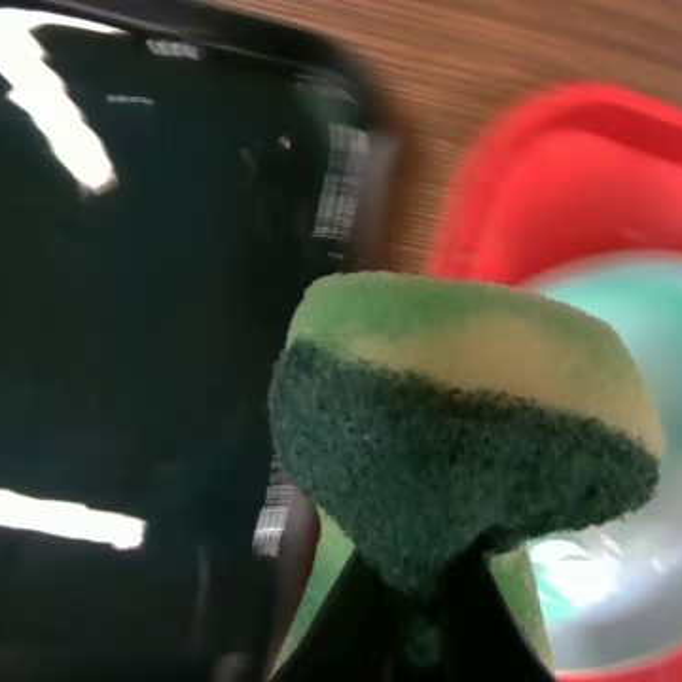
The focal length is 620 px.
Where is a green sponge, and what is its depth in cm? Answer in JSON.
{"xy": [466, 432], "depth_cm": 7.5}
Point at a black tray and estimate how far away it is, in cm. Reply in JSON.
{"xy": [80, 230], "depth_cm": 20.3}
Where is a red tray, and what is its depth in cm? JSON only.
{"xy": [601, 173], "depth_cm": 22.9}
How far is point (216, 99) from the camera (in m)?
0.20
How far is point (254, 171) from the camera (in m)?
0.21
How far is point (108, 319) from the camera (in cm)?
21.2
